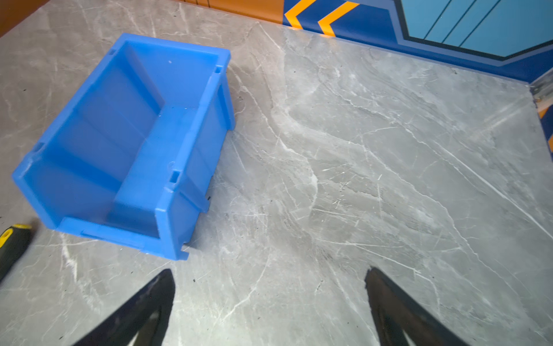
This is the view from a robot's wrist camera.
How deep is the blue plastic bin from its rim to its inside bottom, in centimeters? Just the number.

11

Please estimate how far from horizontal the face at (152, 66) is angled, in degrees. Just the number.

88

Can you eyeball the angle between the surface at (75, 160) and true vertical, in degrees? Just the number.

2

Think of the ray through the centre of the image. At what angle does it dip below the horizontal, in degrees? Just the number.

66

